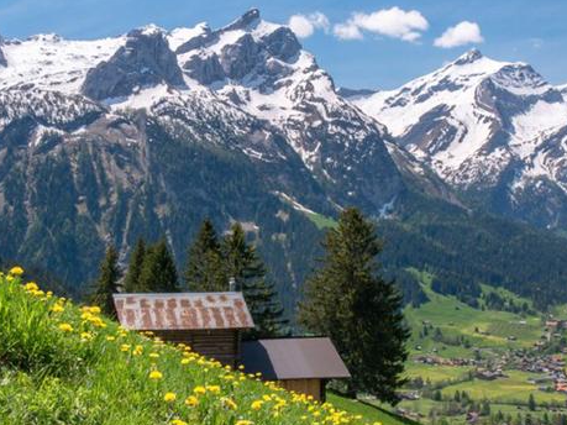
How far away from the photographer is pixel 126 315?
4074cm

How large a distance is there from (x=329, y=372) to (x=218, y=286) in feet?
92.2

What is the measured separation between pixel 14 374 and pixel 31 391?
0.48m

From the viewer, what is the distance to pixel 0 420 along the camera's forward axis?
4.23m

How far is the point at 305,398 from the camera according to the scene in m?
11.9

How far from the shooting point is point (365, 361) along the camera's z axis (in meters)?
58.8

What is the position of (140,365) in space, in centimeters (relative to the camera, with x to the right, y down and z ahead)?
(-155, 165, 648)

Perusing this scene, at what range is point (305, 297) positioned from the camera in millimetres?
66395

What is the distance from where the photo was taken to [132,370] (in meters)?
6.15

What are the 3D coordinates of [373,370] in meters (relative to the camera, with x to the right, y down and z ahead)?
(8.70, 15.28, 58.79)

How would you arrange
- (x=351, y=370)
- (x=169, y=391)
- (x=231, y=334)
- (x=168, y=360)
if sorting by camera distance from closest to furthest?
(x=169, y=391) → (x=168, y=360) → (x=231, y=334) → (x=351, y=370)

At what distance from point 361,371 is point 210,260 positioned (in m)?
22.8

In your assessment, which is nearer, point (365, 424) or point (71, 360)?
point (71, 360)

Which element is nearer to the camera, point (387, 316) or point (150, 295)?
point (150, 295)

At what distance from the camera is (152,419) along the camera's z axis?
509cm

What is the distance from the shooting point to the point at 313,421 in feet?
24.2

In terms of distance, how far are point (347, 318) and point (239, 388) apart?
5205 cm

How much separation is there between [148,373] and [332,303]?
55841 mm

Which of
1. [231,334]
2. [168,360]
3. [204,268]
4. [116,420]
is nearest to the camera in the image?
[116,420]

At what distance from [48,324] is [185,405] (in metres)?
1.84

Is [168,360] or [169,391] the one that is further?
[168,360]

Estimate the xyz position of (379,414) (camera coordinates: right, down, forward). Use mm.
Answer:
(6882, 14484, 43338)

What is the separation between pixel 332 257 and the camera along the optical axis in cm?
6190
